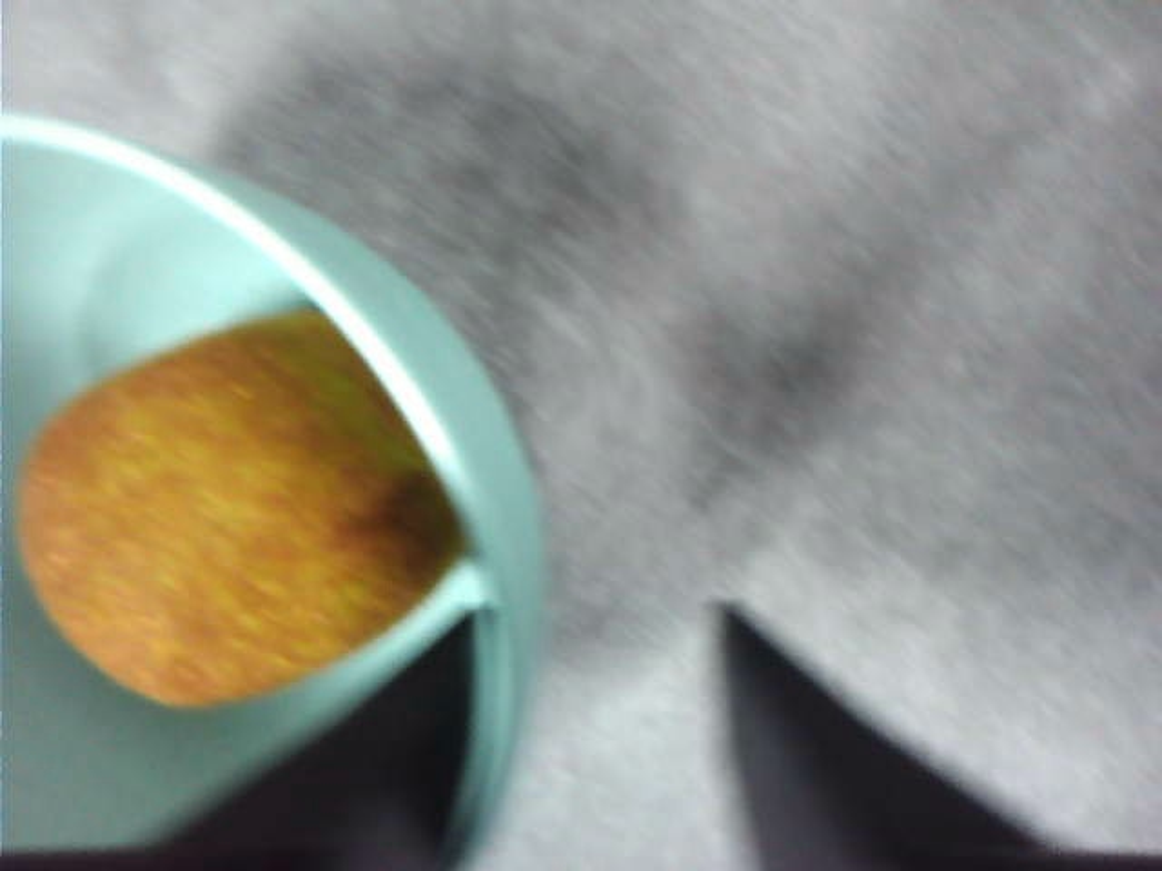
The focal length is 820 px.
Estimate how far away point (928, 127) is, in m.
0.115
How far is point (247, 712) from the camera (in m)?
0.153
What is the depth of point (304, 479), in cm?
11.2
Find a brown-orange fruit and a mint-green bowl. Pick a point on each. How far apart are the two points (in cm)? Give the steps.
Brown-orange fruit: at (236, 512), depth ≈ 11.2 cm
Mint-green bowl: at (138, 253), depth ≈ 12.7 cm
Offset across the image ≈ 4.4 cm
Depth offset = 12.7 - 11.2 = 1.5 cm
Straight-line distance = √(offset across the image² + depth offset²) = √(4.4² + 1.5²) = 4.6 cm
